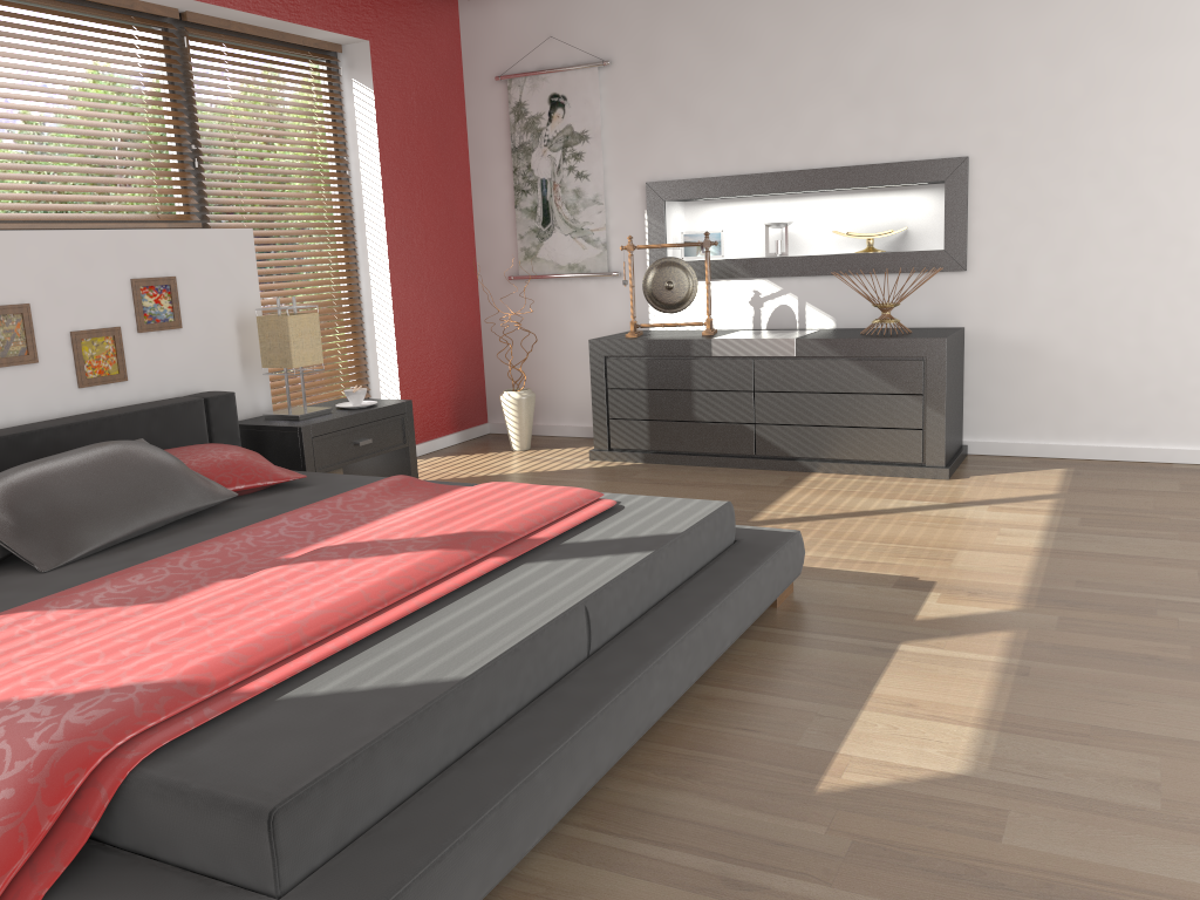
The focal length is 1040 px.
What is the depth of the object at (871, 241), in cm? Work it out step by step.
Endpoints: (834, 233), (907, 230)
Physical size ≈ 35.9 cm
Apparent size = √((907 − 834)² + (233 − 230)²) = 73 px
Depth = focal length × physical size / apparent size = 1040 × 35.9 / 73 = 511.5 cm
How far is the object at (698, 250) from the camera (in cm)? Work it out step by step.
Endpoints: (682, 240), (722, 240)
Physical size ≈ 20.8 cm
Apparent size = 722 − 682 = 40 px
Depth = focal length × physical size / apparent size = 1040 × 20.8 / 40 = 540.8 cm
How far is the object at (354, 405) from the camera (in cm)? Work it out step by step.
Endpoints: (334, 405), (378, 403)
Physical size ≈ 19.0 cm
Apparent size = √((378 − 334)² + (405 − 403)²) = 44 px
Depth = focal length × physical size / apparent size = 1040 × 19.0 / 44 = 449.1 cm
